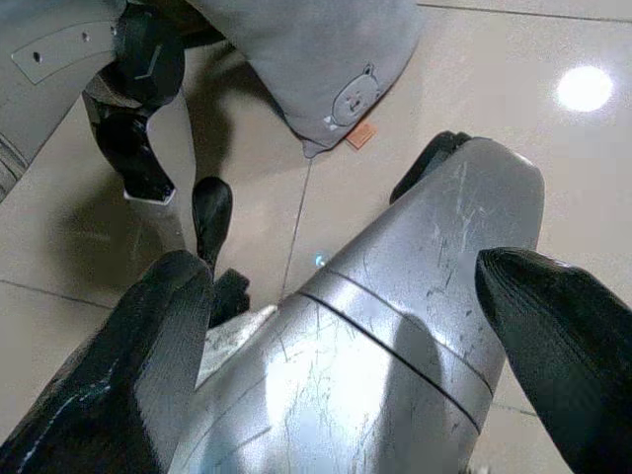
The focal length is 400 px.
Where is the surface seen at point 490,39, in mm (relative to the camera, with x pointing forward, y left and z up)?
(559, -240, 272)

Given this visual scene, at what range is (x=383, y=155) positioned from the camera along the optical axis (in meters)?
0.56

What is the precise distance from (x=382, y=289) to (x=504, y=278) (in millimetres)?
51

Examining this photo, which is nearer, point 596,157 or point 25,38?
point 25,38

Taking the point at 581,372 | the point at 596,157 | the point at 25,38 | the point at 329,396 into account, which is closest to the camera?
the point at 581,372

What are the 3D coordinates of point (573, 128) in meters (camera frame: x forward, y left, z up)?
(0.528, -0.336, 0.139)

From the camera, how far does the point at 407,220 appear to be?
0.512 feet

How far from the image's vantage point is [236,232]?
58.5 centimetres

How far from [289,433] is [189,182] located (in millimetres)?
419

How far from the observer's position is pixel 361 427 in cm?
11.3

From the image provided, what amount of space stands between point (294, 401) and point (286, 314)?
0.03 metres

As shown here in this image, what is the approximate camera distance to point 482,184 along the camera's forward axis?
7.29 inches

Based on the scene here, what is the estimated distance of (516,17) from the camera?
560mm

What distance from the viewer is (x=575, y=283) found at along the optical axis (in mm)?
74

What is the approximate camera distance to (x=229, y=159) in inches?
23.58

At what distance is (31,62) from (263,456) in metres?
0.26

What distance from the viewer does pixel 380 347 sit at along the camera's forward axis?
0.13 m

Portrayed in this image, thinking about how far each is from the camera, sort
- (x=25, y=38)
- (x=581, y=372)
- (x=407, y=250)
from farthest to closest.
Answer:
(x=25, y=38) > (x=407, y=250) > (x=581, y=372)

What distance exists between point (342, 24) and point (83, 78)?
0.27m

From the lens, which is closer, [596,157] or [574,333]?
[574,333]

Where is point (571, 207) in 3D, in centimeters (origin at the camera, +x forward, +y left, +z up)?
(51.3, -32.4, 3.4)

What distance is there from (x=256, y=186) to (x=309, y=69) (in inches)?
7.69

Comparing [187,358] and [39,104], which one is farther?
[39,104]
